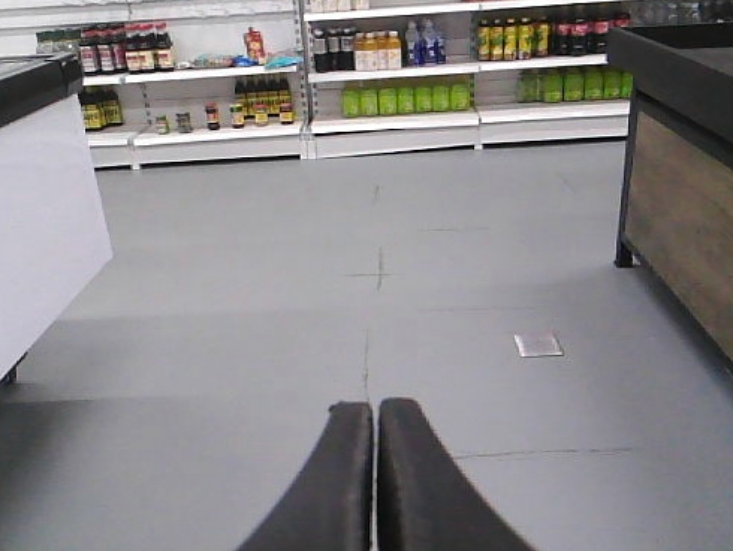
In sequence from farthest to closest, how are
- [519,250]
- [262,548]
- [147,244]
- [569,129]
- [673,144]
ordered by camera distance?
[569,129]
[147,244]
[519,250]
[673,144]
[262,548]

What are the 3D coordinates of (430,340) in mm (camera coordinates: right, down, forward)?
(179, 185, 2096)

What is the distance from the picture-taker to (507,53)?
12.753 feet

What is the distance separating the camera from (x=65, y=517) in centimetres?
152.5

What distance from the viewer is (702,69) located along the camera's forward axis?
5.097 feet

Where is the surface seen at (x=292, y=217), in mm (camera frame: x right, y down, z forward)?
(-313, -243, 3118)

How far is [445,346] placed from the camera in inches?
80.92

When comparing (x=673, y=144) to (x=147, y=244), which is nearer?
(x=673, y=144)

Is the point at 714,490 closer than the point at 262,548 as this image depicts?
No

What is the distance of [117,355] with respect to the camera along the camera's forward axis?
2128mm

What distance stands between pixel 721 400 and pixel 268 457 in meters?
1.060

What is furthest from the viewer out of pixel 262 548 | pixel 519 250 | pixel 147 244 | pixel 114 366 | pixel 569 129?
pixel 569 129

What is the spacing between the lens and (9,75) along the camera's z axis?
1.460 meters

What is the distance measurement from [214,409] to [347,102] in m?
2.550

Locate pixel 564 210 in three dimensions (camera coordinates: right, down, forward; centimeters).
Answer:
(80.3, -26.4, 300.3)

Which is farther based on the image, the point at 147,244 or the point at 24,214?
the point at 147,244

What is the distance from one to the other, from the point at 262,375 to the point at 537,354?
0.739 meters

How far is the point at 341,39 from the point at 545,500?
9.824 ft

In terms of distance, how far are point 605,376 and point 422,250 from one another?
3.236 feet

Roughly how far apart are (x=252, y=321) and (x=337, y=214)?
3.172 ft

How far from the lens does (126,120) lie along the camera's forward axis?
427.8cm

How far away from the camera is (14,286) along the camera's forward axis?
1.454 metres

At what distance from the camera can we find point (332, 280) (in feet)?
8.236
